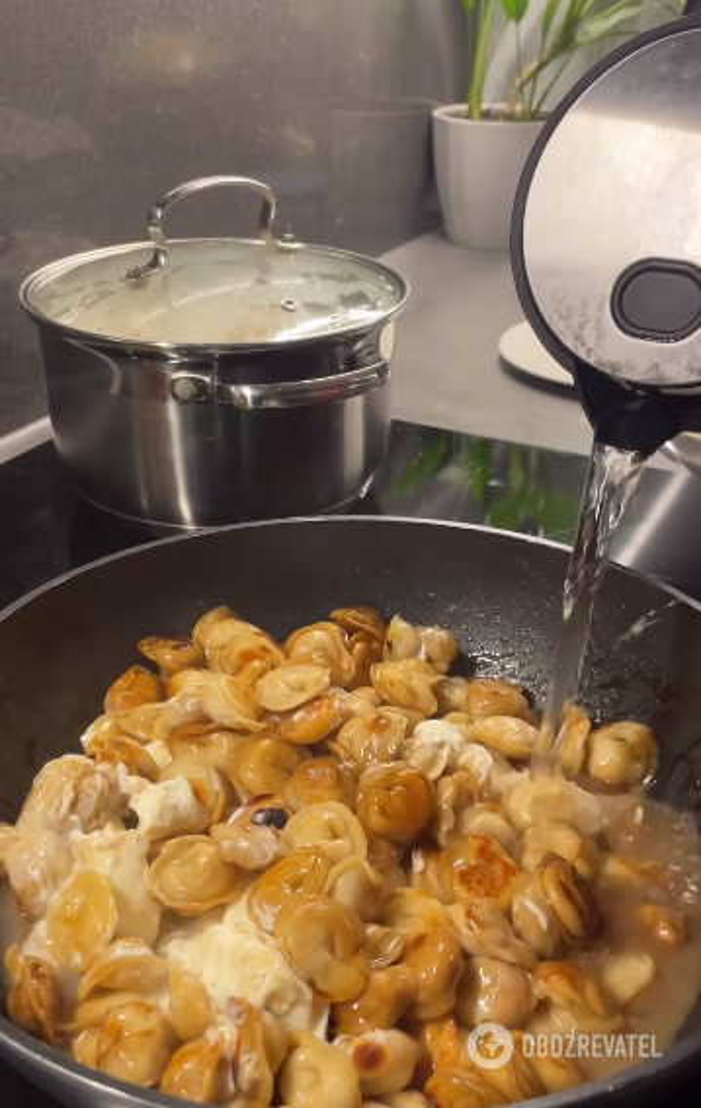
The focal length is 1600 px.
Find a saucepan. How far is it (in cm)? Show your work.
Position in the image: (219, 369)
Edge pixels: (43, 361), (387, 381)
Apparent size = sqrt((387 - 43)^2 + (381 - 361)^2) = 345 px
Real size ≈ 17.4 cm
Distance = focal length * real size / apparent size = 1600 * 17.4 / 345 = 80.7 cm
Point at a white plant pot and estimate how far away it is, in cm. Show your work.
Position in the image: (479, 174)
Edge pixels: (463, 104), (479, 248)
Apparent size = sqrt((479 - 463)^2 + (248 - 104)^2) = 145 px
Real size ≈ 12.1 cm
Distance = focal length * real size / apparent size = 1600 * 12.1 / 145 = 133.5 cm
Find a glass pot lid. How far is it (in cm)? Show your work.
Position in the image: (213, 287)
Edge pixels: (22, 287), (405, 287)
Apparent size = 405 - 22 = 383 px
Real size ≈ 20.1 cm
Distance = focal length * real size / apparent size = 1600 * 20.1 / 383 = 84.0 cm
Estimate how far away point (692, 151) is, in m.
0.59
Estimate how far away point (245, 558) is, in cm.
78.0
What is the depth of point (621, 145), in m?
0.60
